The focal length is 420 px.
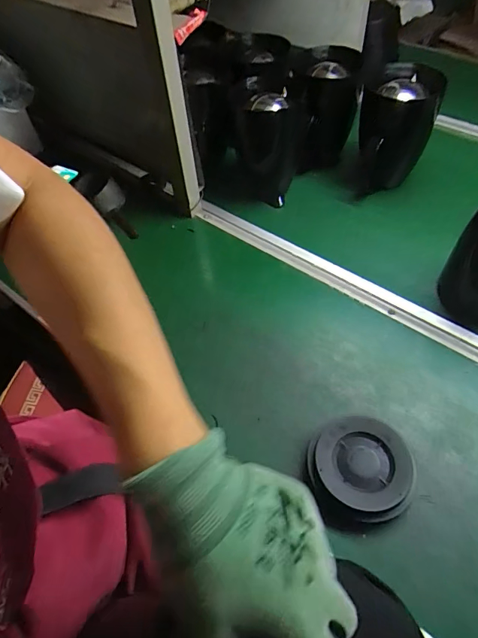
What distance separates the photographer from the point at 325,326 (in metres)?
0.634

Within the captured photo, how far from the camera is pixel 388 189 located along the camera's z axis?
83.0 centimetres

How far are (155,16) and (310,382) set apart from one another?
1.765 feet

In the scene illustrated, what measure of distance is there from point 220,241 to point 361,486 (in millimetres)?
470

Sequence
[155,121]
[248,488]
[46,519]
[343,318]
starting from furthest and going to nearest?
[155,121]
[343,318]
[46,519]
[248,488]

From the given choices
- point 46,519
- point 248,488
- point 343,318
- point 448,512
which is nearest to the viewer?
point 248,488

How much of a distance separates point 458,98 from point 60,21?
912 millimetres

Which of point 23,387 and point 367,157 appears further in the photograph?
point 367,157

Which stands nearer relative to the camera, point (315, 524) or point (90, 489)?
point (315, 524)

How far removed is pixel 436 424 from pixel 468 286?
231mm

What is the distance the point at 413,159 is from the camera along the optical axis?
2.526ft

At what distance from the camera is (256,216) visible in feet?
2.663

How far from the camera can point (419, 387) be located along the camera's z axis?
1.838ft

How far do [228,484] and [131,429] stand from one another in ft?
0.198

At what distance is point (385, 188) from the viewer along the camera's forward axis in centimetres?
83.3

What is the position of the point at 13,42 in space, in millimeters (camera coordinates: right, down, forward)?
(-488, -596, 910)

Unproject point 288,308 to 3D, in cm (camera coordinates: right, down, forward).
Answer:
(7.7, -1.7, 66.3)

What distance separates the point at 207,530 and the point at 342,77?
773mm

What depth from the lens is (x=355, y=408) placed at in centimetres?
54.6

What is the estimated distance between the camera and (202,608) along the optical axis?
20.2 centimetres

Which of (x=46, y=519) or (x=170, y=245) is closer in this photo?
(x=46, y=519)

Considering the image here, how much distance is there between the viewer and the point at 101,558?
342mm

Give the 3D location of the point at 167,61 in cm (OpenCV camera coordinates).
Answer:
(-10.7, -38.4, 62.9)
